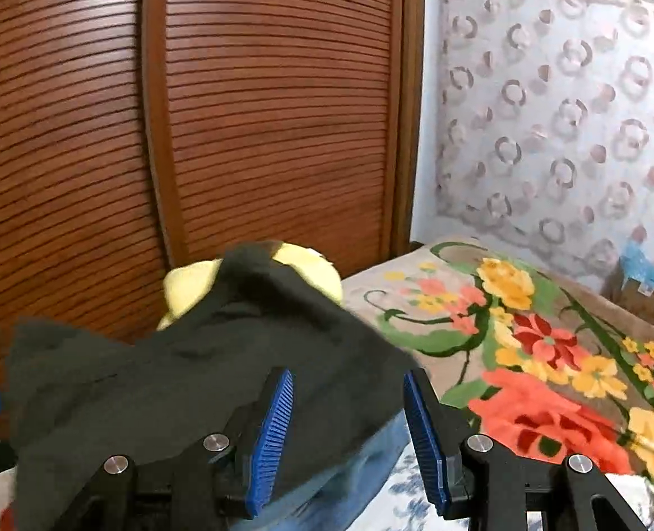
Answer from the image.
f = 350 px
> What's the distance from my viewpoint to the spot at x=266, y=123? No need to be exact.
86 cm or so.
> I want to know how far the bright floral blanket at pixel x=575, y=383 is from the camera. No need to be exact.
Around 62 cm.
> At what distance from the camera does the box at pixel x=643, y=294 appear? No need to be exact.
102 cm, roughly.
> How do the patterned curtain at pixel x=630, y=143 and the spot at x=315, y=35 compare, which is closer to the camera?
The spot at x=315, y=35, it seems.
